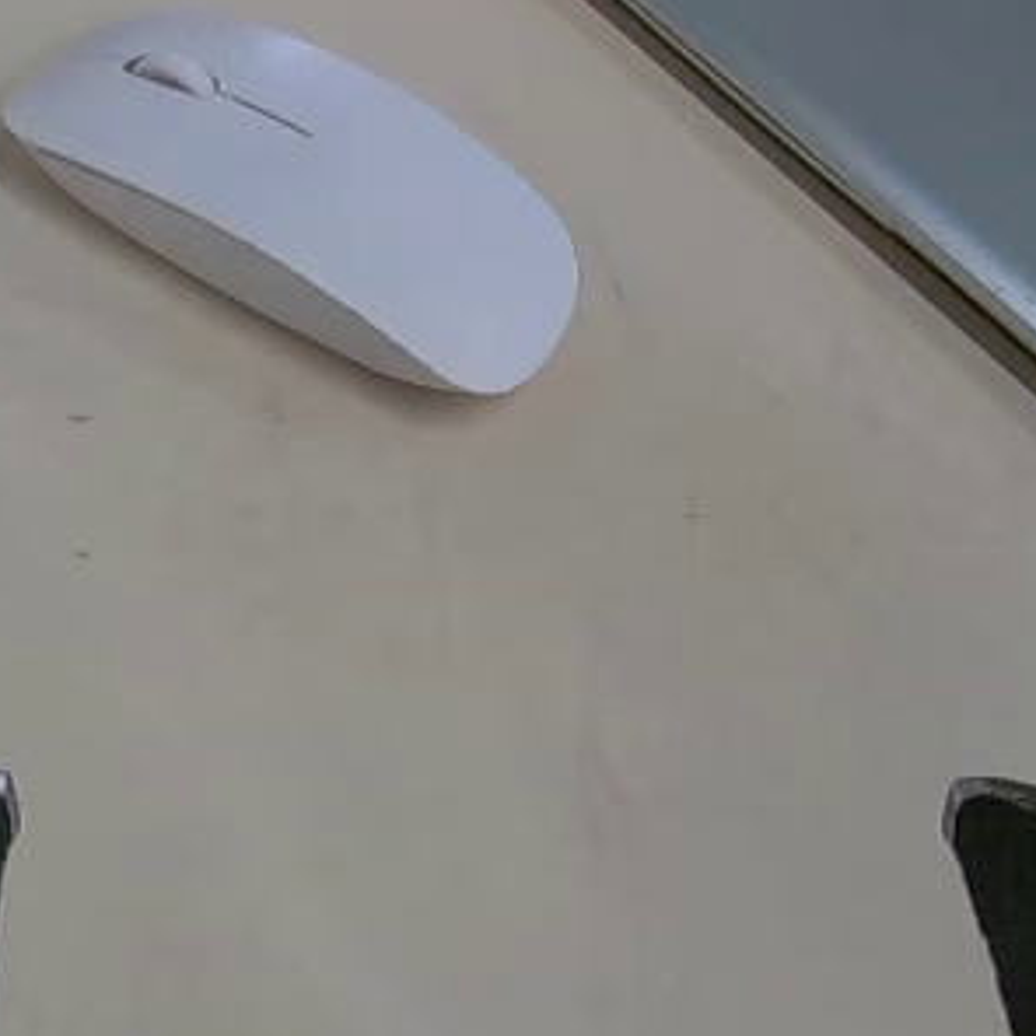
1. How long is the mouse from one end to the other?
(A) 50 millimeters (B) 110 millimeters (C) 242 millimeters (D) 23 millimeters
B
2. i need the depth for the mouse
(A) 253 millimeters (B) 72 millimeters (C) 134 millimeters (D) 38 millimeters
A
